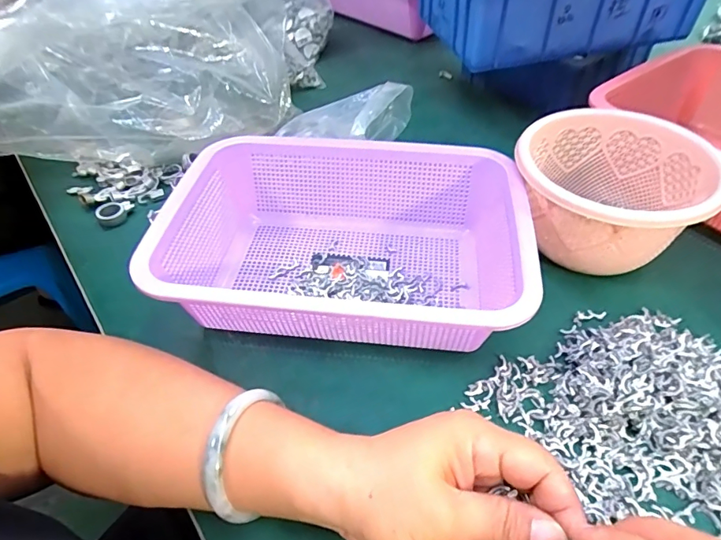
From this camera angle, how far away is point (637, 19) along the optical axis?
0.529 m

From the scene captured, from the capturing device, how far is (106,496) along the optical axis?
0.831ft

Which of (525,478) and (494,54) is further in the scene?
(494,54)

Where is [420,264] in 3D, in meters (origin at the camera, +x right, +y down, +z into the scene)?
(0.052, -0.005, 0.410)

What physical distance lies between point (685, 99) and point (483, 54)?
23.8 centimetres

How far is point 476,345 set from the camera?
0.335 meters

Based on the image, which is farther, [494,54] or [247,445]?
[494,54]

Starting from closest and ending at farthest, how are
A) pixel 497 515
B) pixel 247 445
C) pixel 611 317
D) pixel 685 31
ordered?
pixel 497 515
pixel 247 445
pixel 611 317
pixel 685 31

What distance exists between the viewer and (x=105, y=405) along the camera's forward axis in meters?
0.247

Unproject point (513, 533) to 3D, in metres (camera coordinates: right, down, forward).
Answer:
(0.065, 0.112, 0.196)

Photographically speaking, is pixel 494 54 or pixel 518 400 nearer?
pixel 518 400

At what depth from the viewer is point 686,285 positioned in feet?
1.268

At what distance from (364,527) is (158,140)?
17.04 inches

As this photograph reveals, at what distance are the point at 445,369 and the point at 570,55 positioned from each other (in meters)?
0.411

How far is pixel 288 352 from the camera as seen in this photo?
345 mm

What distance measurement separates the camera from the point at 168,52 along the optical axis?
0.489m

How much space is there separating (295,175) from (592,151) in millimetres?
272

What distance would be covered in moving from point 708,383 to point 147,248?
0.369 meters

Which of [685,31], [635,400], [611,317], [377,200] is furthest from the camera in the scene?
[685,31]

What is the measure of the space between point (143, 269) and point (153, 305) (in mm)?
79

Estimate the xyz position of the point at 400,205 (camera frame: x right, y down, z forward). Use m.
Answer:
(0.037, -0.059, 0.437)

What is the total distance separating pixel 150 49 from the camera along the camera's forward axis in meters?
0.490

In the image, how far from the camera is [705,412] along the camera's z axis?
0.284 m
